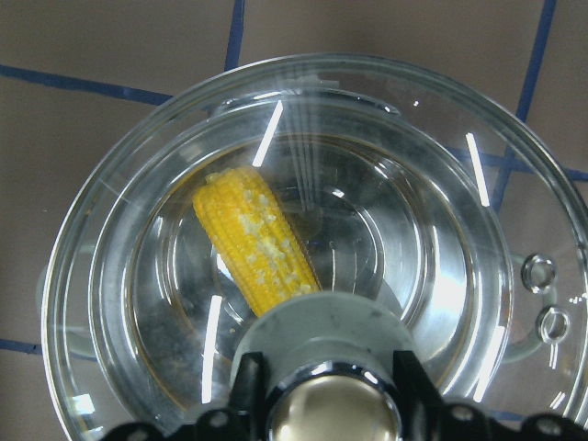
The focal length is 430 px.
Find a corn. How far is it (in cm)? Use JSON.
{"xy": [242, 218], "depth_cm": 26.7}
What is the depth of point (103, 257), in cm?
21.5
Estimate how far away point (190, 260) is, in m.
0.276
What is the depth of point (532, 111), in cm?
35.1
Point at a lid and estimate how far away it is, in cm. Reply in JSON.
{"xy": [372, 213], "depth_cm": 29.4}
